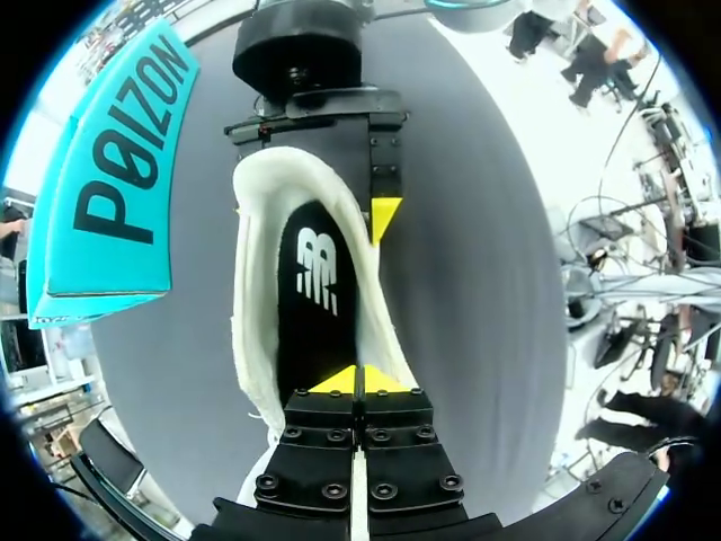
depth reading for the shoe at [254, 283] ... 115 mm.
the black insole at [321, 294] vs pixel [171, 179] farther ... Pixel [171, 179].
sensor-to-pixel [217, 153] distance ... 204 mm.
distance pixel [451, 88] to the shoe at [254, 283] ... 301 mm.
pixel [566, 253] depth (from camera) ... 200 mm.
depth of pixel [451, 88] ... 209 mm.
pixel [343, 429] depth from viewpoint ... 71 mm.
